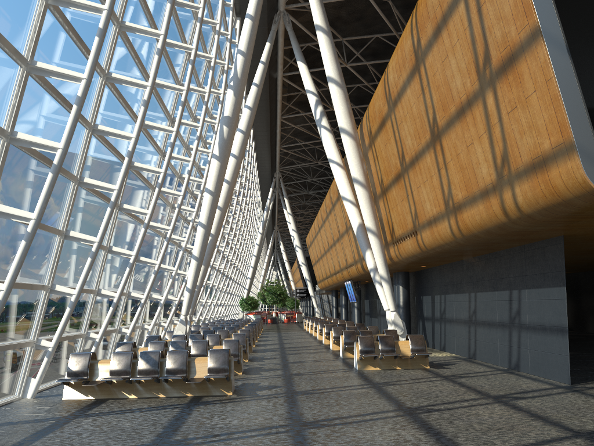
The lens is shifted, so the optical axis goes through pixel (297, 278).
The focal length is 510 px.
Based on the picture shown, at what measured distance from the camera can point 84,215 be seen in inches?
442

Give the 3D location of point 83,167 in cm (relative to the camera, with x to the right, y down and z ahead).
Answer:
(-442, -230, 1061)

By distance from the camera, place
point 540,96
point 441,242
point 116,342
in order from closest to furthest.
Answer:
1. point 540,96
2. point 441,242
3. point 116,342

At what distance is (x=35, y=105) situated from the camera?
8.26 meters

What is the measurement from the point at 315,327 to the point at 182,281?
8.08 m

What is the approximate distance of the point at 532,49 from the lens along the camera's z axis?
7089 mm

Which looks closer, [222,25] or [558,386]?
[558,386]

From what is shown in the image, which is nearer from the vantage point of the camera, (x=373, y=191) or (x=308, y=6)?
(x=373, y=191)

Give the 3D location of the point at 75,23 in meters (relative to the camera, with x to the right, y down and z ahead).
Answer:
(-3.86, -4.44, 8.90)

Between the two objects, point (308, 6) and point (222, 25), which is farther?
point (308, 6)

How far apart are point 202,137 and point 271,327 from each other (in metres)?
23.2

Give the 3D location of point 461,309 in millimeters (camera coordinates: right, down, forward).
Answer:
(5210, 988, 16201)

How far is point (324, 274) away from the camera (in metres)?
39.4

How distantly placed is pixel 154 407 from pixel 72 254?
14.0 ft

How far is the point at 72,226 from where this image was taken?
1074 centimetres

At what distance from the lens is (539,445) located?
6.07 metres

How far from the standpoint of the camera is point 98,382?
9.65m

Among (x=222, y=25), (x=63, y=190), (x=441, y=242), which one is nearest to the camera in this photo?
(x=63, y=190)

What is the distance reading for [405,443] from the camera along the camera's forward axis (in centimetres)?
626

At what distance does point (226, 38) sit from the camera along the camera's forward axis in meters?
21.3

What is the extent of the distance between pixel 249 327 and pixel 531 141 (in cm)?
1605

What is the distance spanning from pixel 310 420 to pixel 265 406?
1.31 meters

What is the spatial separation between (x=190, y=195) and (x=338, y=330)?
8249 mm
